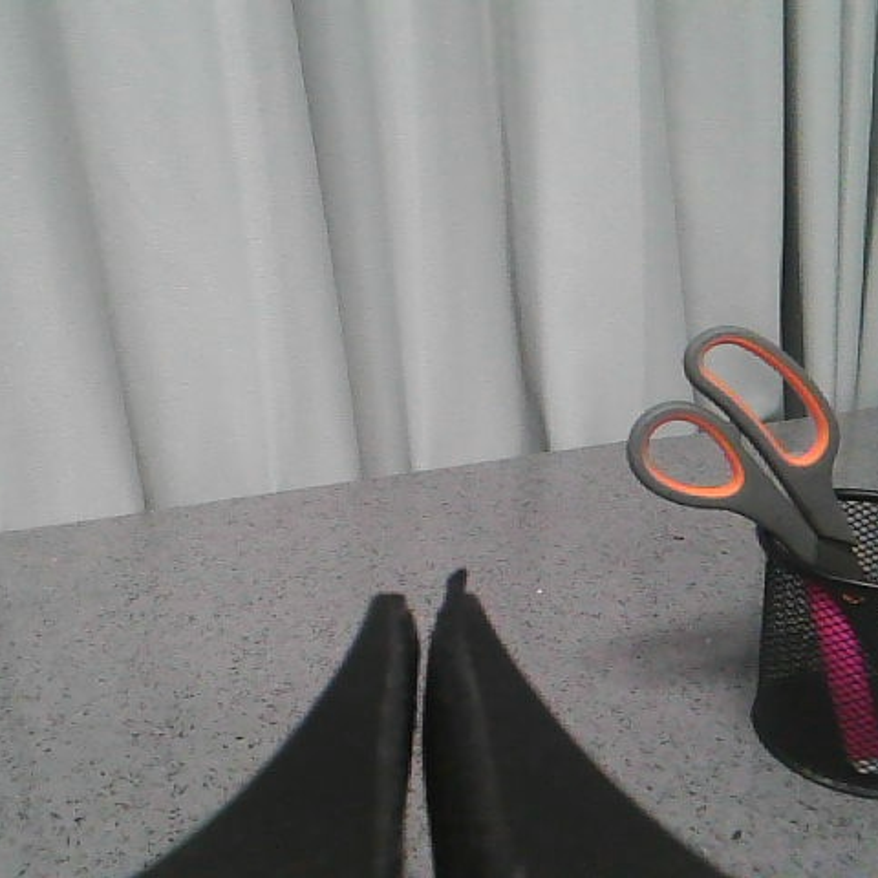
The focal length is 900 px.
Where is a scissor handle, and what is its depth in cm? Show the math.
Position in the image: (802, 471)
Opposite edges: (760, 452), (824, 397)
Span in pixels = sqrt((824 - 760)^2 + (452 - 397)^2) = 84 px
Actual span: about 3.2 cm
Depth = focal length * actual span / span in pixels = 900 * 3.2 / 84 = 34.3 cm
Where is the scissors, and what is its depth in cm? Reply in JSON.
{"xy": [802, 513], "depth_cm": 36.3}
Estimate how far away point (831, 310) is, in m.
0.76
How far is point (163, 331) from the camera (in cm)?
63.8
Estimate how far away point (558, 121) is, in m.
0.64
